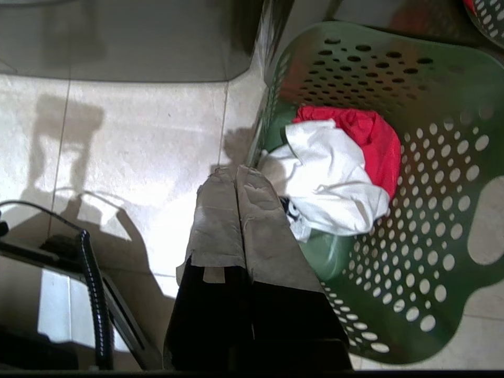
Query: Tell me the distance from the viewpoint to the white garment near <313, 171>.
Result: The white garment near <313, 171> sits about 58.6 cm away.
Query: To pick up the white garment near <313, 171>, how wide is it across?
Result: It measures about 15.0 cm.
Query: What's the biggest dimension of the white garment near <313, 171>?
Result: around 21.2 cm
